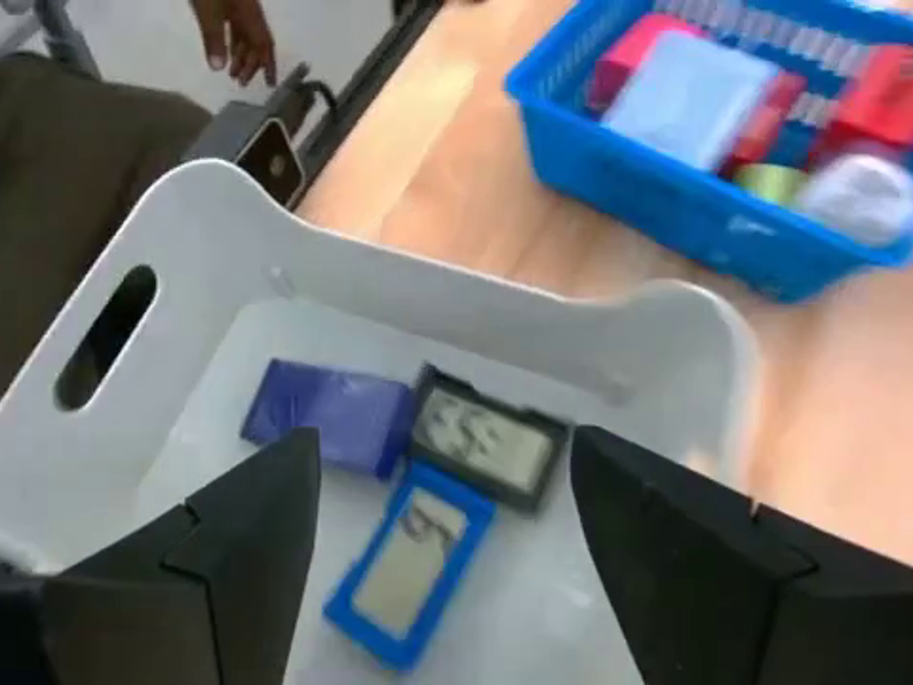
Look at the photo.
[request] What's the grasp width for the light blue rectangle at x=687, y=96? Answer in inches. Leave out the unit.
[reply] 1.7
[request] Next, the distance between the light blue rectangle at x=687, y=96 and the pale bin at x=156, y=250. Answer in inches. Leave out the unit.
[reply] 8.0
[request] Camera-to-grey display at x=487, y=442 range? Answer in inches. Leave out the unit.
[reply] 8.8
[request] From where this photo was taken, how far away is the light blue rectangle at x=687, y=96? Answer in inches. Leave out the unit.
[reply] 9.0
